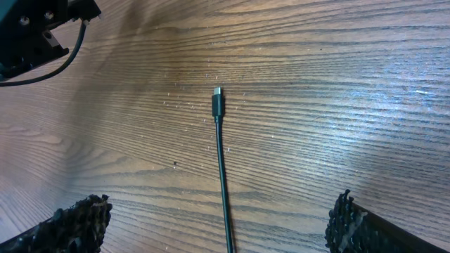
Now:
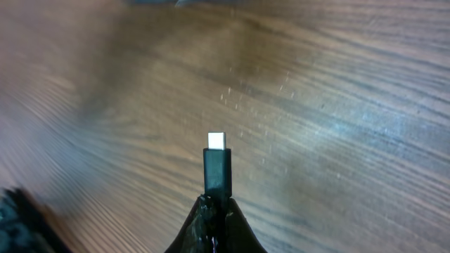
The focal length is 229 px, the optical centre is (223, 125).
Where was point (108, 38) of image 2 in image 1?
[75, 87]
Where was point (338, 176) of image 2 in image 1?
[272, 137]
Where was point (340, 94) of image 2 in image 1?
[254, 60]
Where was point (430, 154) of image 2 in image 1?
[344, 85]
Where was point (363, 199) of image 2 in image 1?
[300, 152]
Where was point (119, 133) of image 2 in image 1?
[96, 166]
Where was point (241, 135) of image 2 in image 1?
[186, 130]
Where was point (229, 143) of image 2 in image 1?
[178, 141]
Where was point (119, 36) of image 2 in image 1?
[82, 82]
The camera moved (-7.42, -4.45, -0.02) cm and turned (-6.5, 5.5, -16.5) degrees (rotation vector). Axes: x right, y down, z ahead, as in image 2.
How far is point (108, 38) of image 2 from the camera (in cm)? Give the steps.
Same point in image 1: (75, 87)
Lens distortion: small
With the camera's turn undone = (75, 87) rotated by (6.5, -5.5, 16.5) degrees = (59, 7)
Disparity in x = 59 - 108 = -49 px
Pixels from centre = 59 - 223 = -164 px
Depth = (focal length * move right - pixels from centre * move ahead) / disparity = (229 * (-7.42) - (-164) * (-0.02)) / (-49) = (-1699.18 - 3.28) / (-49) = -1702.46 / (-49) = 34.7 cm
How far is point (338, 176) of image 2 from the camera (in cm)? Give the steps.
Same point in image 1: (272, 137)
Lens distortion: small
With the camera's turn undone = (272, 137) rotated by (6.5, -5.5, 16.5) degrees = (248, 121)
Disparity in x = 248 - 338 = -90 px
Pixels from centre = 248 - 223 = 25 px
Depth = (focal length * move right - pixels from centre * move ahead) / disparity = (229 * (-7.42) - 25 * (-0.02)) / (-90) = (-1699.18 - (-0.5)) / (-90) = -1698.68 / (-90) = 18.9 cm
